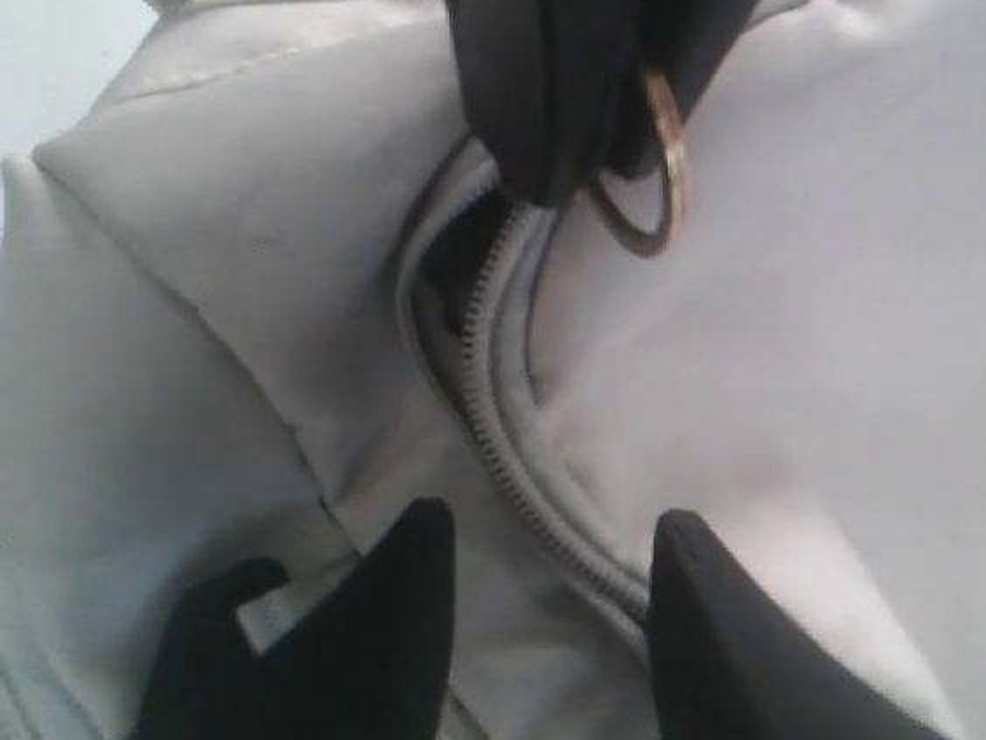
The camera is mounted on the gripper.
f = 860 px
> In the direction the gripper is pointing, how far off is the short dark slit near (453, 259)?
About 0.028 m, forward only.
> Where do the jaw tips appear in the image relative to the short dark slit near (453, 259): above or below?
In the image, the jaw tips are below the short dark slit near (453, 259).
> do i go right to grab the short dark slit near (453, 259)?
no
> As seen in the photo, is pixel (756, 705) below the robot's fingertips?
Yes.
